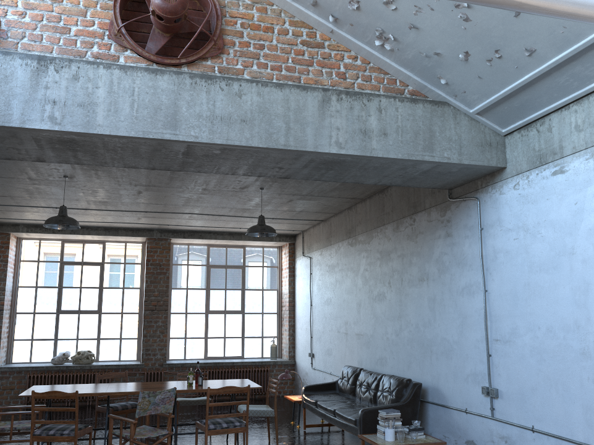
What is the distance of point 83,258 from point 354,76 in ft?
31.7

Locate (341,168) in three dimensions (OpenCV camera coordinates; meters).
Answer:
(0.48, -0.58, 5.90)

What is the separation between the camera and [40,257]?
12847 mm

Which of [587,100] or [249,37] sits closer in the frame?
[587,100]

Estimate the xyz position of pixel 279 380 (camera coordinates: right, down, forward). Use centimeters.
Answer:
(-42, 379, 1315)

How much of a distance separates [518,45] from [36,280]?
1168 centimetres

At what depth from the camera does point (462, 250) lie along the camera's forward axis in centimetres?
660

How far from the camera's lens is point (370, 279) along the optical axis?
30.1 ft

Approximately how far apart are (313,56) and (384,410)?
416 centimetres

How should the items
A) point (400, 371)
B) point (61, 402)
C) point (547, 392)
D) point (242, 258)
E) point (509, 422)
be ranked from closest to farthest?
point (547, 392) → point (509, 422) → point (400, 371) → point (61, 402) → point (242, 258)

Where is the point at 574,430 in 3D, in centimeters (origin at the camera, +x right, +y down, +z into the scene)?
(242, 182, 482)

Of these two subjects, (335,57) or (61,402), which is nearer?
(335,57)

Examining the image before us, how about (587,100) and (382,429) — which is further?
(382,429)

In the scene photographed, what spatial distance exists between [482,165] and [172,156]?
320 centimetres

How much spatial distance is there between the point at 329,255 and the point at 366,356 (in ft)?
8.48

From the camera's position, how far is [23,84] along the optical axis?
464cm

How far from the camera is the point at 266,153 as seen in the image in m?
5.36

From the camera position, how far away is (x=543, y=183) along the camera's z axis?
210 inches

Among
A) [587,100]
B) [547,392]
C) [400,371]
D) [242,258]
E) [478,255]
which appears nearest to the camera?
[587,100]

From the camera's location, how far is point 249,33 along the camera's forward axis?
5412 millimetres

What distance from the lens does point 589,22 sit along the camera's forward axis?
229cm

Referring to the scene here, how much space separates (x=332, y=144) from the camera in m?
5.34

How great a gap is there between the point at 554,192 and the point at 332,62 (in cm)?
250
